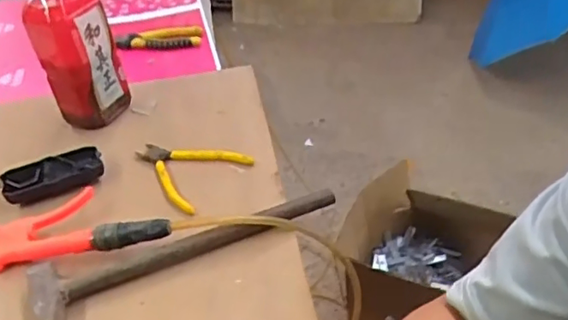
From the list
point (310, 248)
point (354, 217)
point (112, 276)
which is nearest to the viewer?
point (112, 276)

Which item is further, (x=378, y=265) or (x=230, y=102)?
(x=378, y=265)

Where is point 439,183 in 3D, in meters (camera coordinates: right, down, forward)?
(0.454, 0.068, 1.615)

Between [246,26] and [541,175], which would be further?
[246,26]

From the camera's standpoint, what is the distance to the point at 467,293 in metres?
0.336

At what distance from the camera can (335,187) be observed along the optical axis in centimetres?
159.6

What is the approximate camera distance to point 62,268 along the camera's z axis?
0.574m

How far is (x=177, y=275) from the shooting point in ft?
1.865

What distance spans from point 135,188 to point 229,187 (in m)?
0.110

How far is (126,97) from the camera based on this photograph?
2.593 ft

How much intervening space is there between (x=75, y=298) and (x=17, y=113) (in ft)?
1.077

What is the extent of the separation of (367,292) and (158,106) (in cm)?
42.6

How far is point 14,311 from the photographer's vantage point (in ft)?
1.813

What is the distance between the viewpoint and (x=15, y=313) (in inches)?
21.70

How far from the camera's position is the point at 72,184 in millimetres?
675

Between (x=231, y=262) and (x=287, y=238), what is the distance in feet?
0.199

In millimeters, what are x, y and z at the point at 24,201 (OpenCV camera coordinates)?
(-285, 47, 664)

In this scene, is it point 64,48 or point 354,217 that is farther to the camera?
point 354,217

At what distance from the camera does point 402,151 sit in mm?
1724

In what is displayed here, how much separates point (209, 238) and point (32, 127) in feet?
1.048

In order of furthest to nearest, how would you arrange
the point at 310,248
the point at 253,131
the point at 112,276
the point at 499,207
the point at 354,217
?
the point at 499,207
the point at 310,248
the point at 354,217
the point at 253,131
the point at 112,276

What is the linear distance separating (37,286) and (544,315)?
0.443 metres

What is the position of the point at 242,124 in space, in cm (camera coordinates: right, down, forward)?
(-5.5, -4.7, 77.9)
